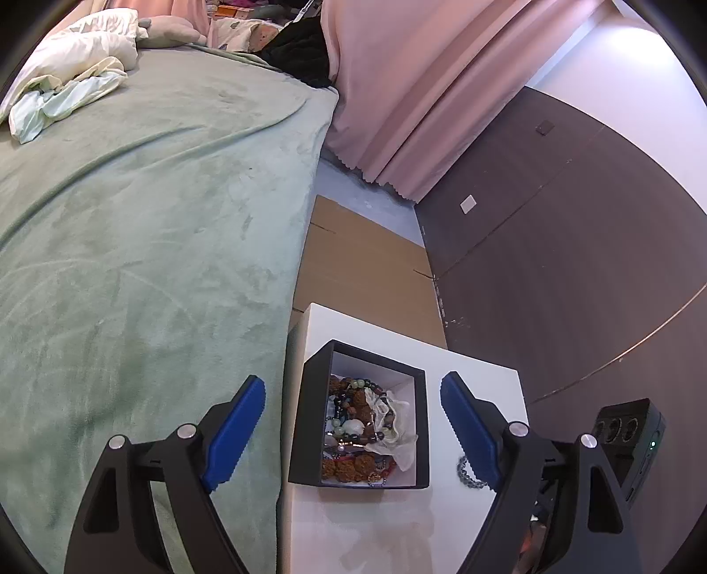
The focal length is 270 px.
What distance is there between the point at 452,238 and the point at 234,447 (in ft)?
4.67

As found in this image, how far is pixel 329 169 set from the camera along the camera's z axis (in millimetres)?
1465

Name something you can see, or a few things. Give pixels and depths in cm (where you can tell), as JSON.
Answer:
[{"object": "crumpled white pouch", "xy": [398, 426], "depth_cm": 23.3}, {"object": "white bench", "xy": [480, 375], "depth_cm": 40.4}, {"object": "black jewelry box", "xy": [360, 479], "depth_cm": 20.7}, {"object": "dark beaded bracelet", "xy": [469, 475]}, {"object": "green bed blanket", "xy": [133, 265], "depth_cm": 20.4}]

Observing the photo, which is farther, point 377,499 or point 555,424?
point 555,424

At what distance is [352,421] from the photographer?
8.65 inches

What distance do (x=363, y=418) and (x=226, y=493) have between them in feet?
0.45

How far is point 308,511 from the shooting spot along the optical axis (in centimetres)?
17.8

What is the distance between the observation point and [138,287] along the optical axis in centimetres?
19.8

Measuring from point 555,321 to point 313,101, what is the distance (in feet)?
3.69

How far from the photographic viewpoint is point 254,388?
0.328 ft

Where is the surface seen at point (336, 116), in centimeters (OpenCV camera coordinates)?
(-9.5, -101.7, 124.0)

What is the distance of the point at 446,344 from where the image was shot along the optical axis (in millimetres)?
1147

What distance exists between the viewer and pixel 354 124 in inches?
50.27

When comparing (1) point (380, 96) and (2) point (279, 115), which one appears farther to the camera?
(1) point (380, 96)

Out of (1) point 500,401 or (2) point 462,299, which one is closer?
(1) point 500,401

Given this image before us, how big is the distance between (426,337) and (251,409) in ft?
3.51

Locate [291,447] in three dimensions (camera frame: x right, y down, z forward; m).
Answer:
(-0.054, 0.125, 0.207)

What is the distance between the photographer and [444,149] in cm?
132.0
